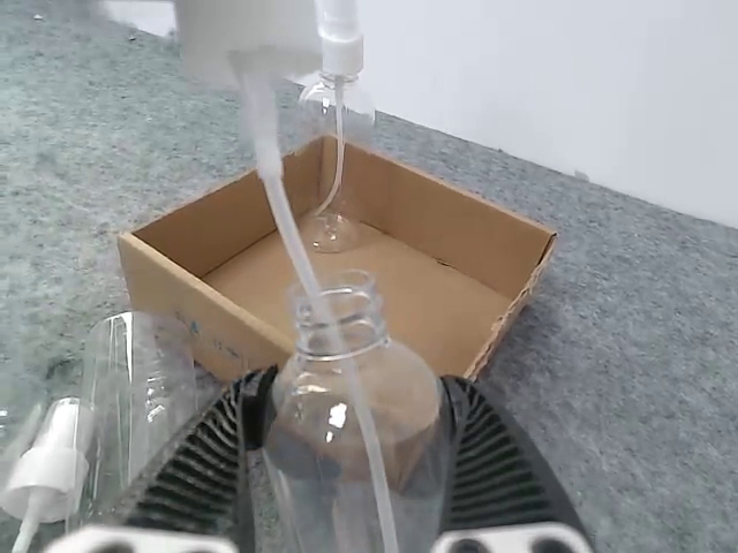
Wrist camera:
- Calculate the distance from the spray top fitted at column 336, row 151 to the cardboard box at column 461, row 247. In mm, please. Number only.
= 95
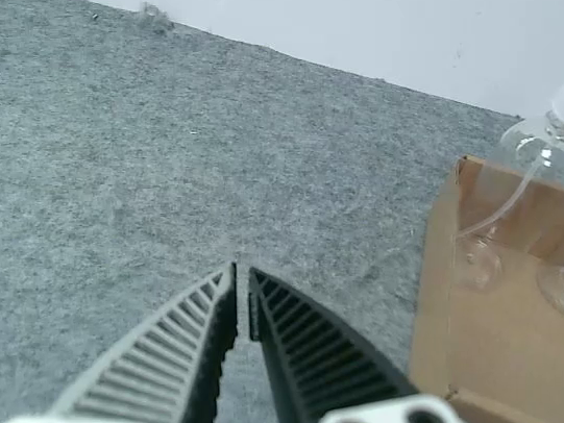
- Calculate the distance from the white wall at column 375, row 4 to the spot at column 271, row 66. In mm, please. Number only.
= 99
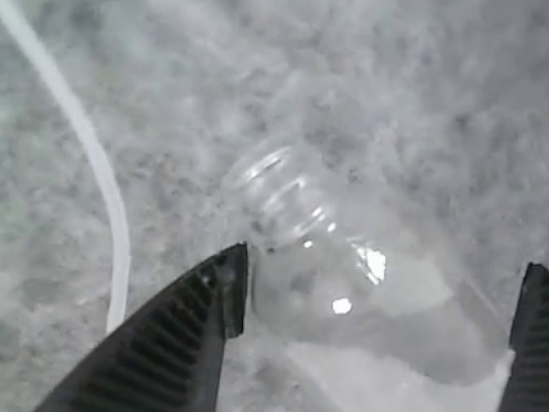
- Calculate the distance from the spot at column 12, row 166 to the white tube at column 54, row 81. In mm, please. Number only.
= 22
